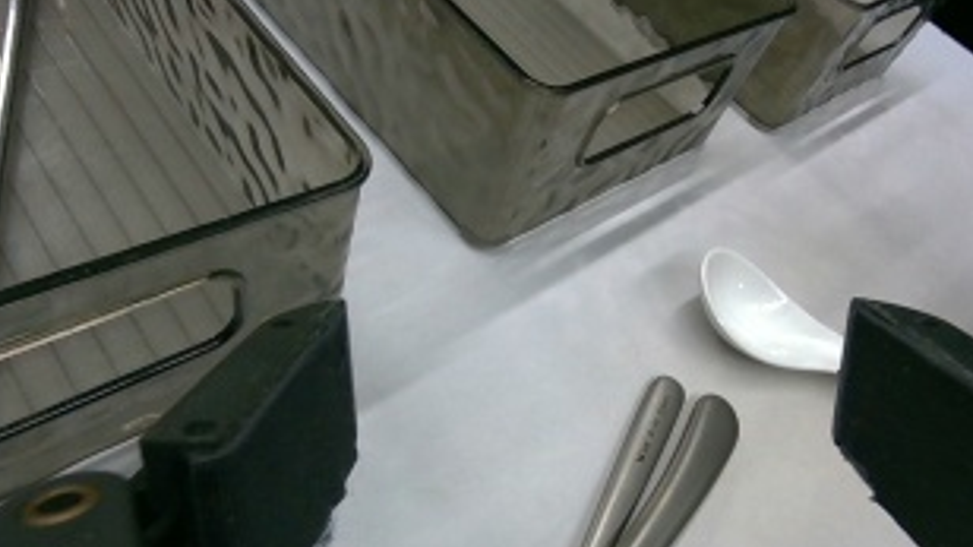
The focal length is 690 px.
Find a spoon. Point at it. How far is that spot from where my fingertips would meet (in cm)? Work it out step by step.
Where the fingertips would meet: at (601, 337), depth ≈ 11.4 cm
Spoon: at (762, 324), depth ≈ 27.1 cm
Ahead = object depth − fingertip depth = 27.1 − 11.4 = 15.7 cm
Right of the fingertips ≈ 7.7 cm
Down from the fingertips ≈ 0.5 cm
Straight-line distance = √(ahead² + right² + down²) = √(15.7² + 7.7² + 0.5²) = 17.5 cm
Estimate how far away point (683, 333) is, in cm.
26.1
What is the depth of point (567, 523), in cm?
20.4
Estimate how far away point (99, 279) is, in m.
0.12
